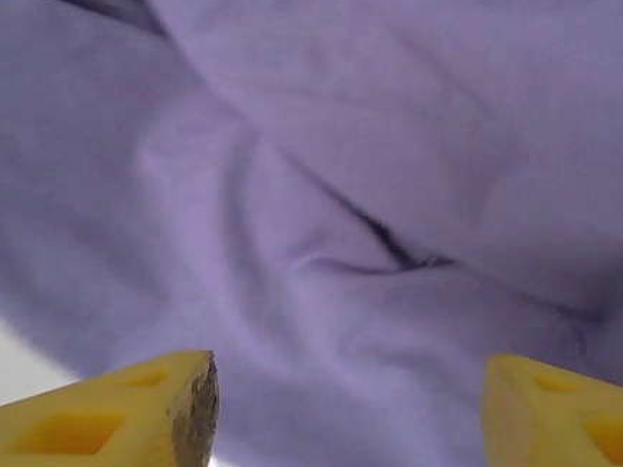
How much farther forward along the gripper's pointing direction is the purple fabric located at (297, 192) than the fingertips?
9.9 centimeters.
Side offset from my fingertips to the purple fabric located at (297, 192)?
Left by 1.7 centimeters.
